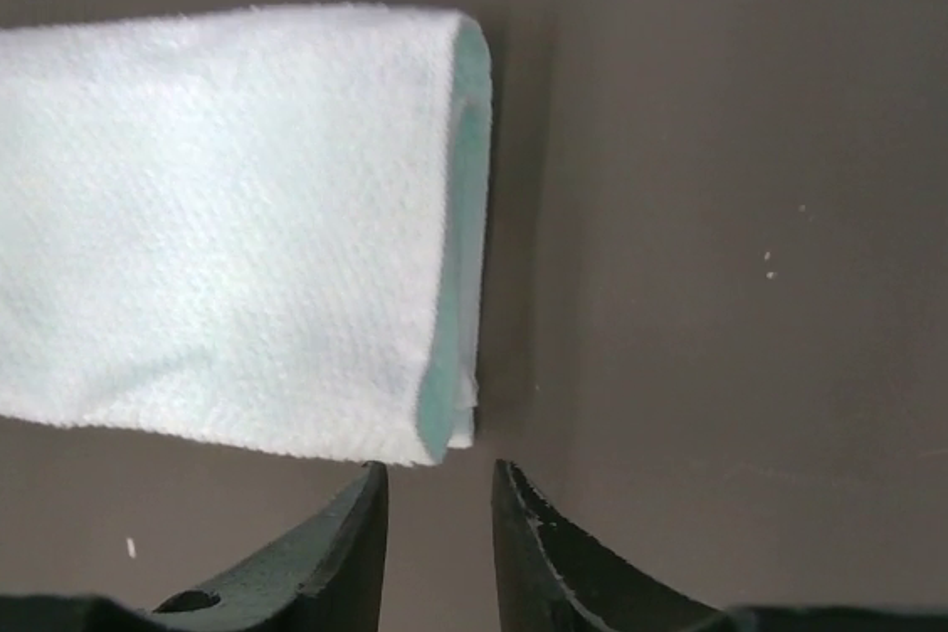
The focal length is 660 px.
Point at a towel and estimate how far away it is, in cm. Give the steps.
Position in the image: (199, 227)
Opposite edges: (204, 15), (204, 441)
Apparent size = 441 - 15 = 426 px
Physical size ≈ 13.0 cm
Distance from the camera = focal length · physical size / apparent size = 660 · 13.0 / 426 = 20.1 cm
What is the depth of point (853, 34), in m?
0.168
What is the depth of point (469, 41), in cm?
17.2
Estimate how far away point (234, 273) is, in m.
0.205
